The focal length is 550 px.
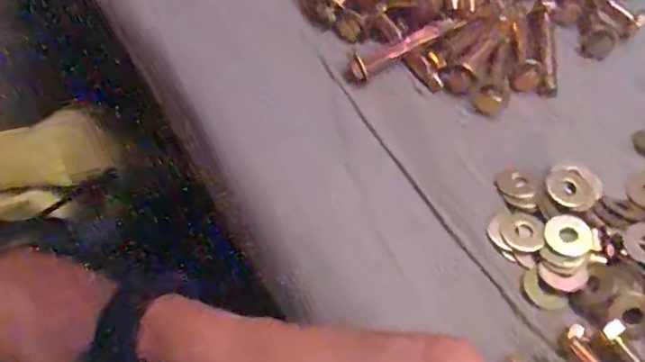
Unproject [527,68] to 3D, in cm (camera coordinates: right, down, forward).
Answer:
(11.6, -6.3, 31.3)

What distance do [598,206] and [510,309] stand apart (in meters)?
0.073

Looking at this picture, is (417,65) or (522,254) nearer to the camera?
(522,254)

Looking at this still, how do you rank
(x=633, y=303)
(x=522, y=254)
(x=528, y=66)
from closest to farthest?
(x=633, y=303), (x=522, y=254), (x=528, y=66)

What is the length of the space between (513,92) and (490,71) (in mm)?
18

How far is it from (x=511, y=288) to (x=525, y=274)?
1.1cm

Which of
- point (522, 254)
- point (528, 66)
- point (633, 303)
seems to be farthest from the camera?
point (528, 66)

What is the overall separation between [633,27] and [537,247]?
0.545 ft

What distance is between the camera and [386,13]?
0.330m

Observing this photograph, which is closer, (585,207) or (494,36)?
(585,207)

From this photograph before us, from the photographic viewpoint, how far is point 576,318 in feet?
0.802

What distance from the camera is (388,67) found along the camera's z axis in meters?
0.315

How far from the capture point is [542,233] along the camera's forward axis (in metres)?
0.265

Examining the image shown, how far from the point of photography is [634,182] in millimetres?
289

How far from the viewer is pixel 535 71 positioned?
315 mm

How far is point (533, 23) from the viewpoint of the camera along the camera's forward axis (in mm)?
332

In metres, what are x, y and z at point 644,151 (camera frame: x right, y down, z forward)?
(0.174, -0.016, 0.299)

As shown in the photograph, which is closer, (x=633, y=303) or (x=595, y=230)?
(x=633, y=303)

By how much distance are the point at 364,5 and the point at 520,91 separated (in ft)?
0.342

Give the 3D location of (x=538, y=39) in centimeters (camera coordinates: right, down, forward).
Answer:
(12.7, -8.4, 32.6)

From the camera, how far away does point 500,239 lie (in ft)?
0.875

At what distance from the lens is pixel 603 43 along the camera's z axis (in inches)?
13.00

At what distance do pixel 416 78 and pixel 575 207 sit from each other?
10.9 cm
